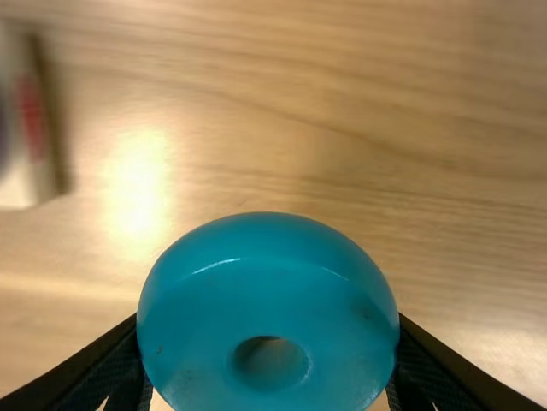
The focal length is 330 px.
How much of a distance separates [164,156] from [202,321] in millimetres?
115

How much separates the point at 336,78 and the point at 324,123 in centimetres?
2.1

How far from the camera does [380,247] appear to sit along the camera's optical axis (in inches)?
6.88

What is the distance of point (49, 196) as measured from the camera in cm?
17.4

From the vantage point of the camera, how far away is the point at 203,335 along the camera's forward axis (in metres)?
0.073

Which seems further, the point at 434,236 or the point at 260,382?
the point at 434,236

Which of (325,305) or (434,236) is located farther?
(434,236)

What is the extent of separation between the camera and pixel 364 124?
0.158 metres

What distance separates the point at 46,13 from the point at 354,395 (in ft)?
0.649

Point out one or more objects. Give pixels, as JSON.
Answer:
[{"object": "light blue ring", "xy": [266, 299]}]

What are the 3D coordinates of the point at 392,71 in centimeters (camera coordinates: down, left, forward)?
(-6.2, -5.7, 15.1)

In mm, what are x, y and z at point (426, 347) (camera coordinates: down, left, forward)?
(29, -33, 68)

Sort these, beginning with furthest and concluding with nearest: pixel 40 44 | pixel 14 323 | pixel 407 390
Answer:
pixel 14 323
pixel 40 44
pixel 407 390

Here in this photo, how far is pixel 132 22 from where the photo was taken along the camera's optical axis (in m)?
0.152

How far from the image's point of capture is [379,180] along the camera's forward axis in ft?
0.542

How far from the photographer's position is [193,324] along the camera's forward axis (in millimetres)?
72

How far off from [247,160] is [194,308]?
4.16 inches

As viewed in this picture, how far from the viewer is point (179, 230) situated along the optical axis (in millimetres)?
178
